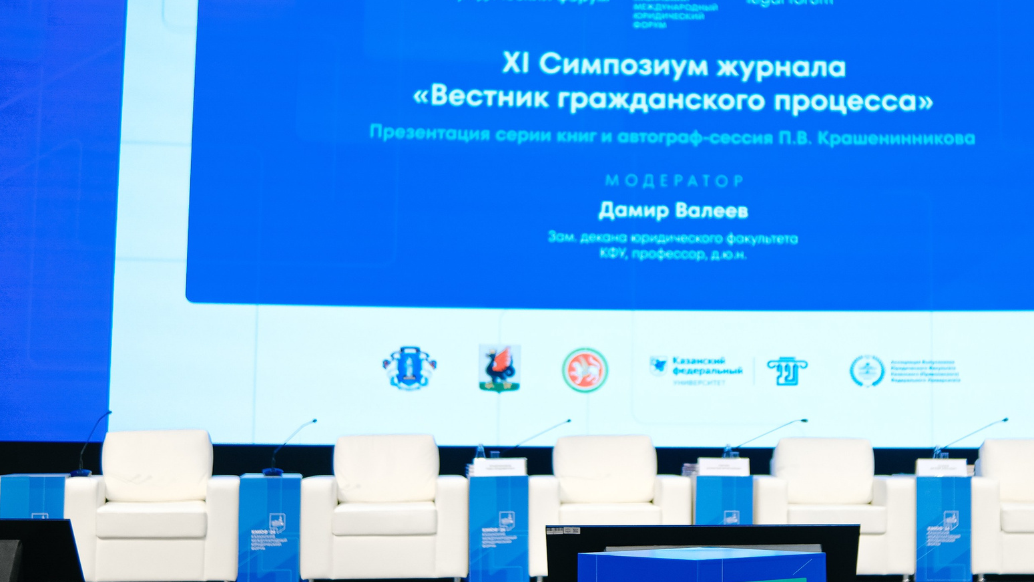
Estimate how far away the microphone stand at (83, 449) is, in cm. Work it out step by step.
Edges: (106, 409), (80, 476)
Physical span ≈ 40.9 cm
Span in pixels = √((106 − 80)² + (476 − 409)²) = 72 px
Focal length ≈ 1660 px
Distance from the camera = focal length × physical span / span in pixels = 1660 × 40.9 / 72 = 943.0 cm
